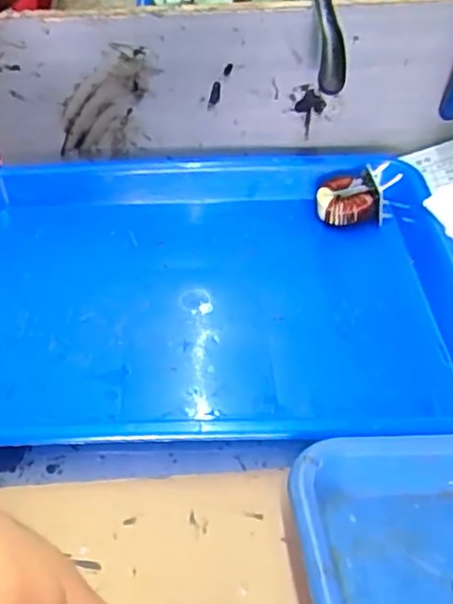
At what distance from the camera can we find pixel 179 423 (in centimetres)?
32.2

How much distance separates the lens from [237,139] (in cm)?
51.3

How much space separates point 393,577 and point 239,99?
13.46 inches

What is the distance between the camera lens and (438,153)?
0.525 metres

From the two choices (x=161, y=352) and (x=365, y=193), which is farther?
(x=365, y=193)

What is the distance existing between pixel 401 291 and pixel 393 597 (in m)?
0.202

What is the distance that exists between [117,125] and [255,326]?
200 millimetres

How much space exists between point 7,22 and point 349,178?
0.848ft

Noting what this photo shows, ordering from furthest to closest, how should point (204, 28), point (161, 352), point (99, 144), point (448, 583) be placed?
point (99, 144)
point (204, 28)
point (161, 352)
point (448, 583)

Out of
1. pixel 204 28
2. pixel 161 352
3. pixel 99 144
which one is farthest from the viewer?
pixel 99 144

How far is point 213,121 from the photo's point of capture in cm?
50.2

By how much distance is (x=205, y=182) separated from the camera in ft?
1.636

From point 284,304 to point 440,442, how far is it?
139 mm

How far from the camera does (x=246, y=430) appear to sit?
0.323 meters

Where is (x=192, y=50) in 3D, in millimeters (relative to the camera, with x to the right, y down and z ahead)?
(-25, -172, 464)

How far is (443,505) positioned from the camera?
322mm

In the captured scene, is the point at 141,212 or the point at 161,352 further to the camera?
the point at 141,212

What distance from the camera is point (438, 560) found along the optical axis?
0.988 feet

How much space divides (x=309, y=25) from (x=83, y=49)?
0.154 m

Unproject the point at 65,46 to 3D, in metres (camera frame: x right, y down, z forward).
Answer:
(-0.113, -0.176, 0.458)

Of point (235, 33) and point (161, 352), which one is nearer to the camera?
point (161, 352)

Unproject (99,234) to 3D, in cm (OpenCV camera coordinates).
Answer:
(-9.5, -5.0, 48.1)

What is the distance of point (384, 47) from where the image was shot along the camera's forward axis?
483 millimetres
